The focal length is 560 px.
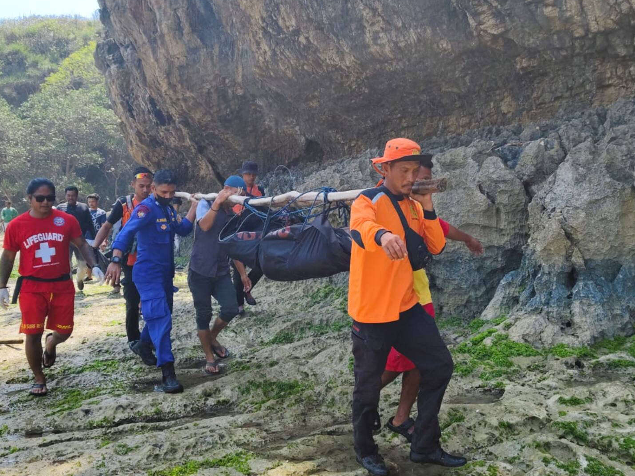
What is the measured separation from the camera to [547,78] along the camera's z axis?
264 inches

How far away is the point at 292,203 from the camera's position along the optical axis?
5.30 meters

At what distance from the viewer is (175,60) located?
1177 cm

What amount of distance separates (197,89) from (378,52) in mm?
5062

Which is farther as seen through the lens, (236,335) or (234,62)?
(234,62)

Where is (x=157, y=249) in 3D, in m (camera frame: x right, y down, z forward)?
(-1.44, 0.11, 5.16)

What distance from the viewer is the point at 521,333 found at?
15.7 feet

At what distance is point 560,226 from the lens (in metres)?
5.06

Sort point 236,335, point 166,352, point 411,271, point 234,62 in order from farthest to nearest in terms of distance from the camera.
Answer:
point 234,62
point 236,335
point 166,352
point 411,271

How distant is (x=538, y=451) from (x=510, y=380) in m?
1.22

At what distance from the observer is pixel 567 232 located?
5.05m

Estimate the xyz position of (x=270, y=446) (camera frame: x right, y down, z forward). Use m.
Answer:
(-0.29, 1.30, 3.54)

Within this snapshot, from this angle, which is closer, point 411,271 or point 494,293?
point 411,271

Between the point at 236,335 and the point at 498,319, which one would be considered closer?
the point at 498,319

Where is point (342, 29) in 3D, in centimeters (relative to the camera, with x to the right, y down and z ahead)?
(37, -304, 823)

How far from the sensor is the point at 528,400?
145 inches

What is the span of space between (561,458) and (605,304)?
2203mm

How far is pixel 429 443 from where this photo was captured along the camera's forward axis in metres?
3.06

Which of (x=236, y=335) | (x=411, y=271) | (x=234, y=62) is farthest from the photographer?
(x=234, y=62)

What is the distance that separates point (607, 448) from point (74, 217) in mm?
4504

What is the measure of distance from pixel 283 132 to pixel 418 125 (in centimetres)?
369

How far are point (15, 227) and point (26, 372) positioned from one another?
1.68 m

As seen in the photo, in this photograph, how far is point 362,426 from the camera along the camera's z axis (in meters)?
3.06
